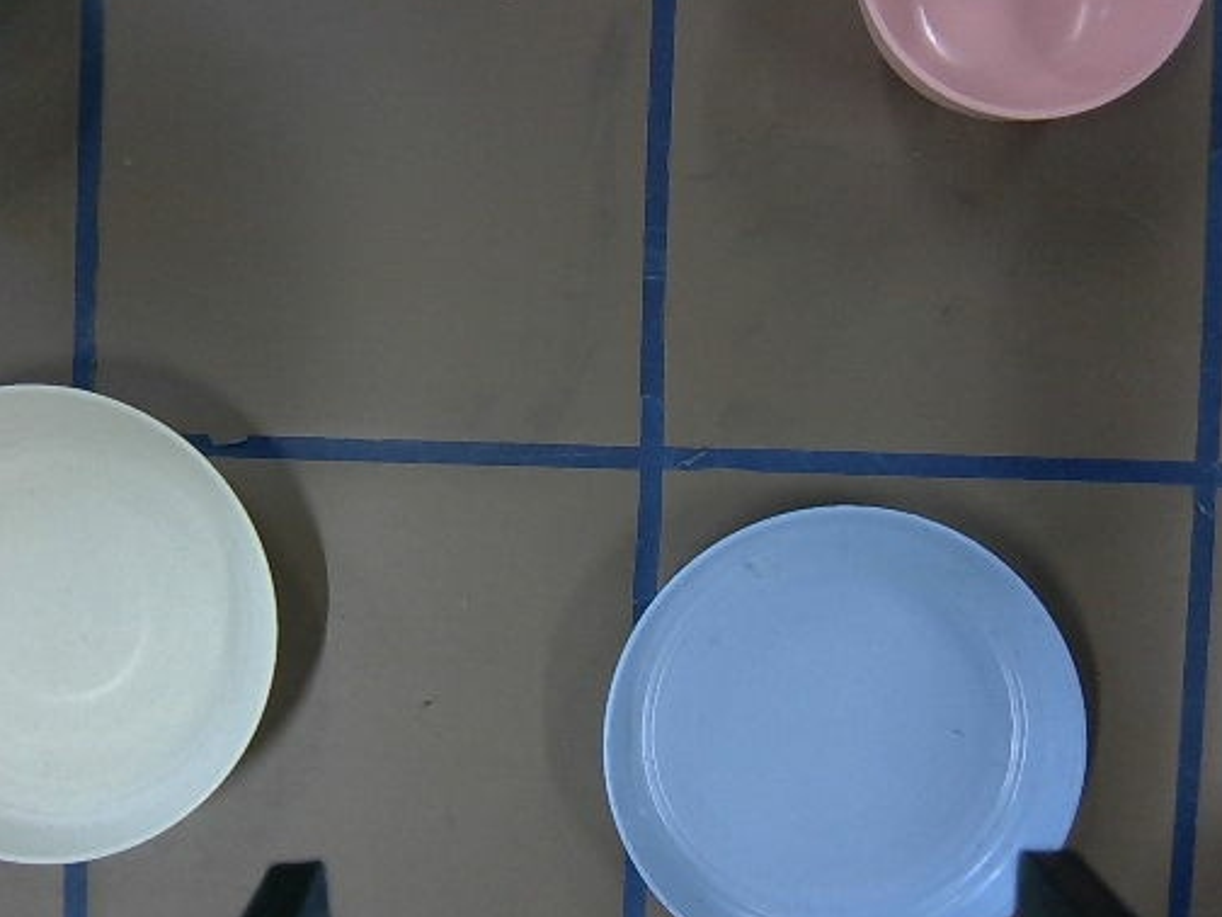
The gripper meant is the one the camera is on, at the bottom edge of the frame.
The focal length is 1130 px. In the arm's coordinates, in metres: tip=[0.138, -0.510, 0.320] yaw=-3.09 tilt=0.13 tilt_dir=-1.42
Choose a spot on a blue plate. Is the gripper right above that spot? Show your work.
Blue plate: at (847, 745)
Going straight down, the gripper lands at: (623, 618)
Error right in the image ≈ 0.096 m
Error up in the image ≈ -0.058 m
Image right, in the arm's axes = (cos(yaw), sin(yaw)) = (cos(-3.09), sin(-3.09)) = (-0.999, -0.052)
Image up, in the arm's axes = (-sin(yaw), cos(yaw)) = (0.052, -0.999)
Move = error right × image right + error up × image up = 0.096 × (-0.999, -0.052) + (-0.058) × (0.052, -0.999) = (-0.099, 0.053) m
Goal = tip + move = (0.138, -0.510) + (-0.099, 0.053) = (0.039, -0.457) m
Length of the move = √((-0.099)² + 0.053²) = 0.112 m
Lined up (within 0.02 m)? 0.112 ≥ 0.02, so no
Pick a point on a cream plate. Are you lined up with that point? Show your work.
Cream plate: at (37, 619)
Going straight down, the gripper lands at: (623, 618)
Error right in the image ≈ -0.255 m
Error up in the image ≈ 0.005 m
Image right, in the arm's axes = (cos(yaw), sin(yaw)) = (cos(-3.09), sin(-3.09)) = (-0.999, -0.052)
Image up, in the arm's axes = (-sin(yaw), cos(yaw)) = (0.052, -0.999)
Move = error right × image right + error up × image up = -0.255 × (-0.999, -0.052) + 0.005 × (0.052, -0.999) = (0.255, 0.008) m
Goal = tip + move = (0.138, -0.510) + (0.255, 0.008) = (0.393, -0.502) m
Length of the move = √(0.255² + 0.008²) = 0.255 m
Lined up (within 0.02 m)? 0.255 ≥ 0.02, so no
